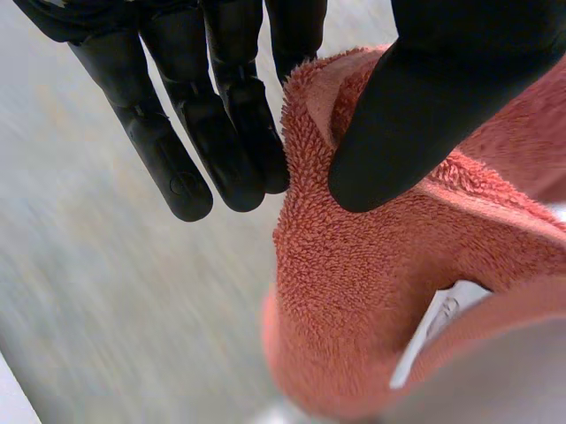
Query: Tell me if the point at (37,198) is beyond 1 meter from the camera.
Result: No.
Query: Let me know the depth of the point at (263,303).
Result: 0.568 meters.
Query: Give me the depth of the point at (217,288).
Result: 0.559 meters.
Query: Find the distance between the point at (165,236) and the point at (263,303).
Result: 0.190 meters.
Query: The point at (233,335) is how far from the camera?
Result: 0.556 meters.
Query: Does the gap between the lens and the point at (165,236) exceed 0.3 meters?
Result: Yes.
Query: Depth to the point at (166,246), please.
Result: 0.550 meters.
